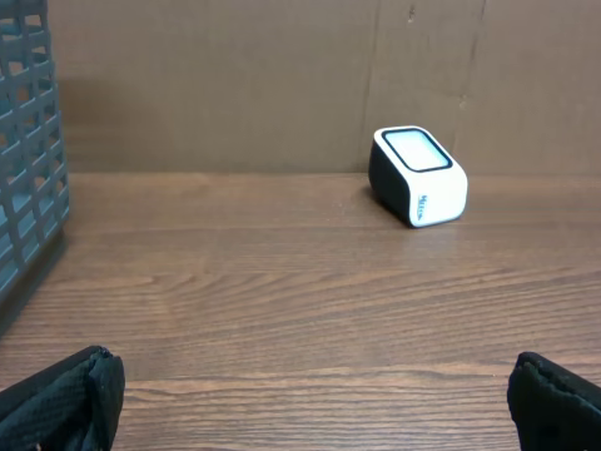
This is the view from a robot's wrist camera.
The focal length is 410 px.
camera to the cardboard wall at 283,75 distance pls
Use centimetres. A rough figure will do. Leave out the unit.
57

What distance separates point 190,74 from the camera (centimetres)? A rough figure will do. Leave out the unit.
56

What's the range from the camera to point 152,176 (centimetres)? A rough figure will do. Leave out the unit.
60

